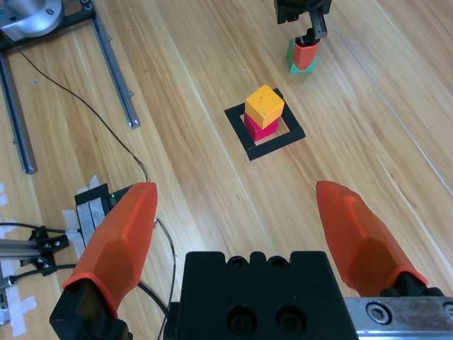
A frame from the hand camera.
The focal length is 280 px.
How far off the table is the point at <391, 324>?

34.9 cm

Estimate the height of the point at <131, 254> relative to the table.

32.1 cm

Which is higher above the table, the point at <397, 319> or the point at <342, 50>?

The point at <397, 319>

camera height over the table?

42.8 cm

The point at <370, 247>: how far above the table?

32.2 cm

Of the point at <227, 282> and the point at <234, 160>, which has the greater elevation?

The point at <227, 282>

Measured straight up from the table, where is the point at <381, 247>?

32.5 cm

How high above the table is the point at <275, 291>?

35.2 cm

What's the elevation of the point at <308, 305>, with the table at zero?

35.4 cm

